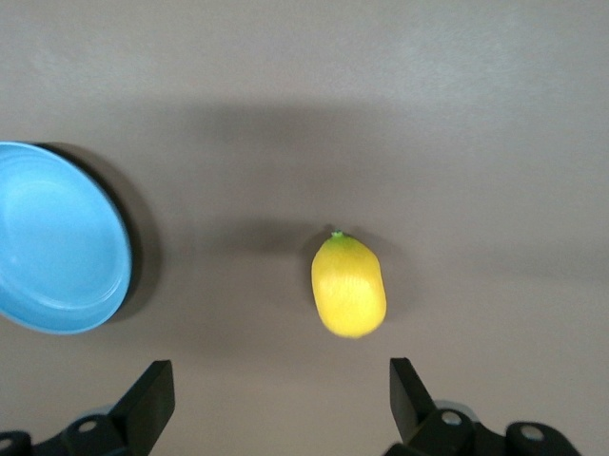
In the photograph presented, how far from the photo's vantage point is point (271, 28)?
284mm

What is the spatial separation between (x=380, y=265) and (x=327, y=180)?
9.1 cm

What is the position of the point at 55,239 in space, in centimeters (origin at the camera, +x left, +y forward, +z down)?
(25.2, 36.6, 1.0)

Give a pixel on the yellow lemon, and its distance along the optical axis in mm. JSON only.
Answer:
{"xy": [349, 286], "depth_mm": 285}

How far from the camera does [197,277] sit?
14.46 inches

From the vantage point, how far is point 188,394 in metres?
0.42

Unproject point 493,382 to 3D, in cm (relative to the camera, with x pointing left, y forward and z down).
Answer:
(-18.2, 35.6, 14.9)

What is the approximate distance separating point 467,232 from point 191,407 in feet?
1.17

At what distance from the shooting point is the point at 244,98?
304 mm

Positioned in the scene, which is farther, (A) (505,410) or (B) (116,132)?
(A) (505,410)

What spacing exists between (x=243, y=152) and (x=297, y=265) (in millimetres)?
114

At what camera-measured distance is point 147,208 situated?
35.0 centimetres

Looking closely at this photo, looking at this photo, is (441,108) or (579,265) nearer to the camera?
(441,108)

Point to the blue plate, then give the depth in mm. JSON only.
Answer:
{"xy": [57, 238], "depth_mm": 365}

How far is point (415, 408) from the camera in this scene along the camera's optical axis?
114mm

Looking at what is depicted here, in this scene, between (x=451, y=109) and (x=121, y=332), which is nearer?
(x=451, y=109)

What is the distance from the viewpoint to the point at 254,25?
0.936ft

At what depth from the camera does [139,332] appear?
1.314ft

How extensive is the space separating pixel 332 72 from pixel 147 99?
161 mm
